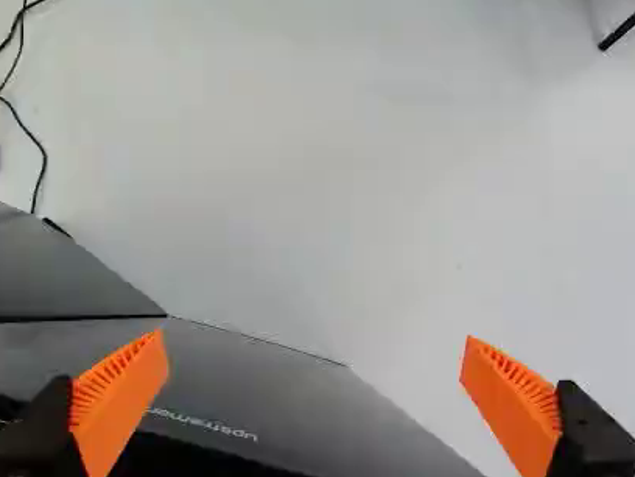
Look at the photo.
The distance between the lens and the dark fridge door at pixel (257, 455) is 7.7 inches.
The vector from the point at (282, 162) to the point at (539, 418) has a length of 39.4 inches.
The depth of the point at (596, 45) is 49.7 inches.
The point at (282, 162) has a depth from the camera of 42.0 inches.
